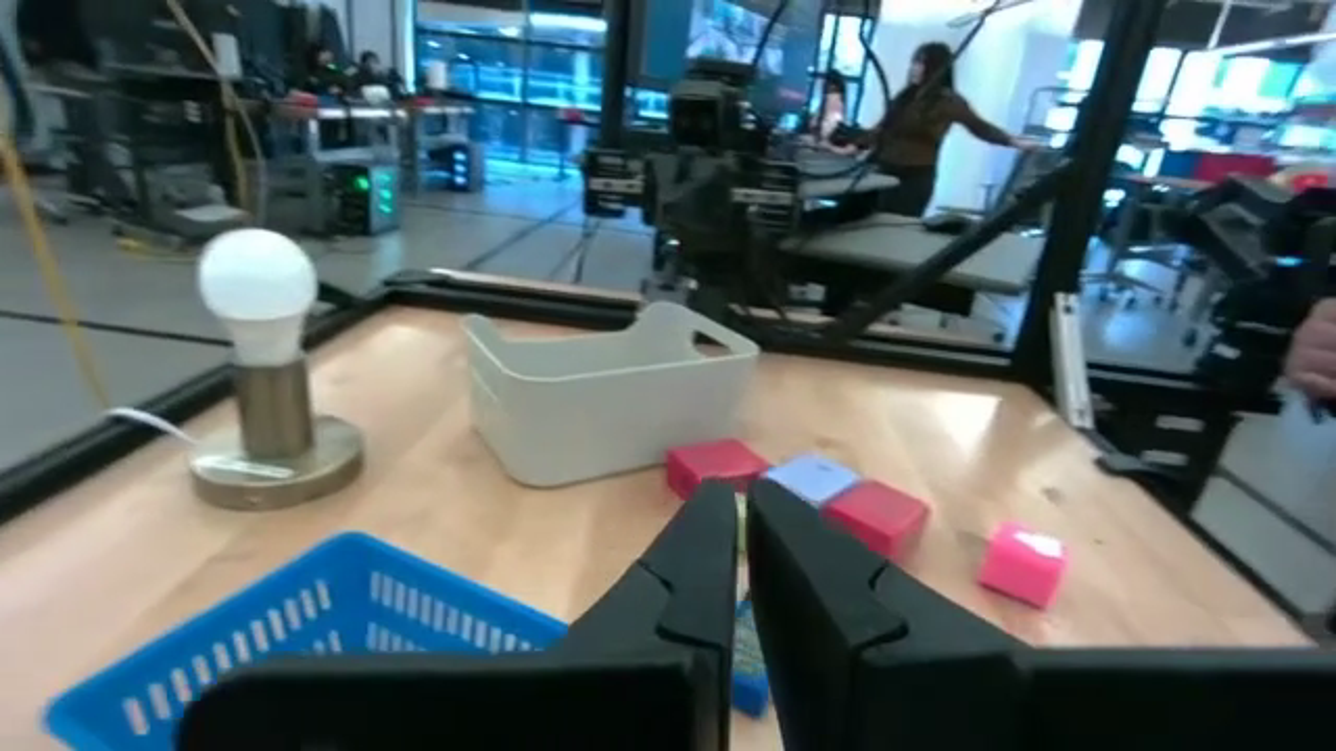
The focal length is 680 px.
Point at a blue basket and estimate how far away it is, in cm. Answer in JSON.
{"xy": [360, 597], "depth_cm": 31.6}
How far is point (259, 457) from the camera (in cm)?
44.8
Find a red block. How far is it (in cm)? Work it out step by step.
Position in the image: (884, 514)
Edges: (838, 496), (916, 535)
Size in pixels = sqrt((916 - 838)^2 + (535 - 496)^2) = 87 px
Actual size: about 5.6 cm
Depth = focal length * actual size / size in pixels = 680 * 5.6 / 87 = 43.8 cm
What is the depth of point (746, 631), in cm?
35.7
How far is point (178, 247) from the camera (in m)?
3.942
